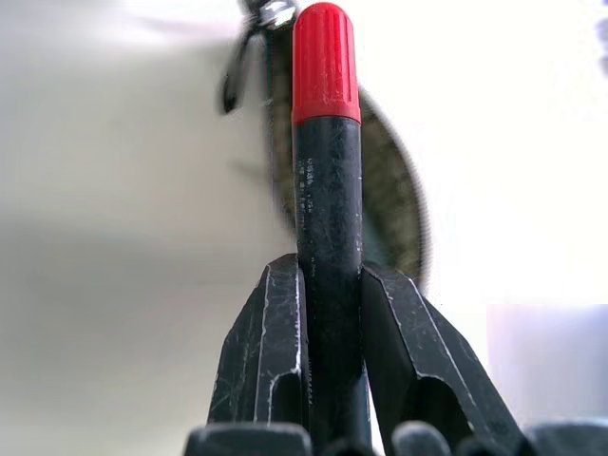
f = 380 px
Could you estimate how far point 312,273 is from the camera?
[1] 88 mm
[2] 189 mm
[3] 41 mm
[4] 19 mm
[1] 88 mm
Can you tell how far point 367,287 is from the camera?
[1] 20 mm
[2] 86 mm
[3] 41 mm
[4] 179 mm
[2] 86 mm
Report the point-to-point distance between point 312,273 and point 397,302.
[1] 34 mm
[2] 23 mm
[2] 23 mm
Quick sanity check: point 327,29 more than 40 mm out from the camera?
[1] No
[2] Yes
[2] Yes
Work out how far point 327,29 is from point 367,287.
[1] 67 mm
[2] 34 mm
[1] 67 mm
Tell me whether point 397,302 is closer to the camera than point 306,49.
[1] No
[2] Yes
[2] Yes
